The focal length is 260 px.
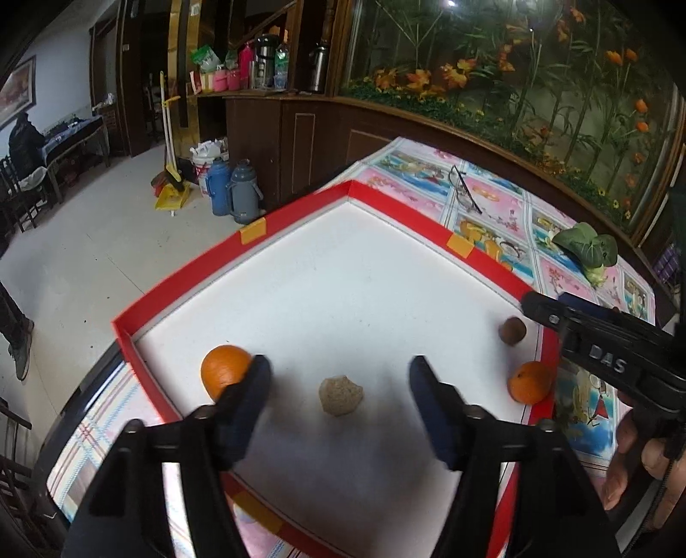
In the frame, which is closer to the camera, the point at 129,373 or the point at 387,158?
the point at 129,373

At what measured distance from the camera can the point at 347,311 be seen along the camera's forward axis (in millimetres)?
181

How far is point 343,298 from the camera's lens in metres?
0.188

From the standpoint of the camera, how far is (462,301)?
0.208 m

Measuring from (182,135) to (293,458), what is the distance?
84.11 inches

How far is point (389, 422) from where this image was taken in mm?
135

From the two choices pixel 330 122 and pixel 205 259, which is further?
pixel 330 122

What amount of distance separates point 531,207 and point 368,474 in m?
0.491

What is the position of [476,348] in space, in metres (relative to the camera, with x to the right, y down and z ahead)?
(0.103, 0.044, 0.178)

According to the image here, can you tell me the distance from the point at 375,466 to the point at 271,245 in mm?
177

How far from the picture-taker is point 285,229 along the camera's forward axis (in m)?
0.218

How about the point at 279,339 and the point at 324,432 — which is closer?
the point at 324,432

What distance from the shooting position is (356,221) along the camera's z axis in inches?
9.98

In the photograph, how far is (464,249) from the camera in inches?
8.96

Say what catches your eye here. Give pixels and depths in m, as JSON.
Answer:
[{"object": "beige lumpy fruit", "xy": [341, 395], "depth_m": 0.128}, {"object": "brown round fruit", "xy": [512, 331], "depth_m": 0.171}, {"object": "red-rimmed tray", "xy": [300, 206], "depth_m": 0.219}, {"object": "orange", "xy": [225, 371], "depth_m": 0.116}]

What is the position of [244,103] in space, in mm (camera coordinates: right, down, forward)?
(-493, -969, 1052)

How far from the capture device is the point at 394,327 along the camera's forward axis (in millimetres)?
178

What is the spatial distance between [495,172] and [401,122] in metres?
0.469
